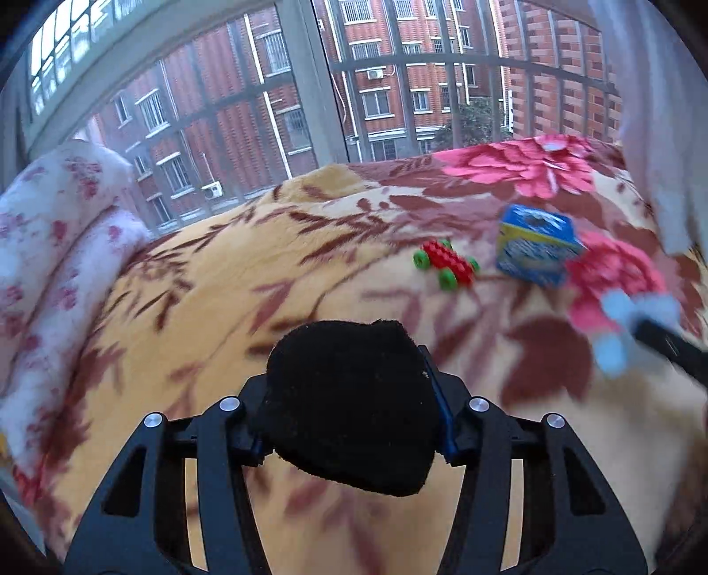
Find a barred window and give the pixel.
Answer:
[398,89]

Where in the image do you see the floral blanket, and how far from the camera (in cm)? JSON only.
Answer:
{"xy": [248, 274], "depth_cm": 31.5}

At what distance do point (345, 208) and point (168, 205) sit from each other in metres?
0.567

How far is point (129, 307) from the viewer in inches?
12.04

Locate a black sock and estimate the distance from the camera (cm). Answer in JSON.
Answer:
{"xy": [350, 407], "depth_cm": 7.1}

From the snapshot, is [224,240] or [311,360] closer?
[311,360]

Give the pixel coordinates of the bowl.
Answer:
(611, 354)

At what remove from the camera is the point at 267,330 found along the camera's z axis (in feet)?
0.794

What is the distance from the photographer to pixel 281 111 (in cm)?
49.1

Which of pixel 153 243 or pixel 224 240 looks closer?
pixel 224 240

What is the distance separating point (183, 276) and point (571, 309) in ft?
1.582

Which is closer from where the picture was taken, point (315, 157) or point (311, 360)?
point (311, 360)

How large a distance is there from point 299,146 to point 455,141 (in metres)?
0.363

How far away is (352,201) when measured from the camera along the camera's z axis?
398 mm

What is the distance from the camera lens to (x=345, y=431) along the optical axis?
0.067 meters

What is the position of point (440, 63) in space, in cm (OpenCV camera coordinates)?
(18.6, -48.9, 42.5)

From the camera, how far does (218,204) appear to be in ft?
2.053

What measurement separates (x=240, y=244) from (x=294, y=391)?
0.348 m

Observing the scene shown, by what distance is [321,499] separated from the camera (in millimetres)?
134

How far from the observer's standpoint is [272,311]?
261mm

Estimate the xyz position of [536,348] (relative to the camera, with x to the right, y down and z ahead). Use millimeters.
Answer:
(149, 50, 184)
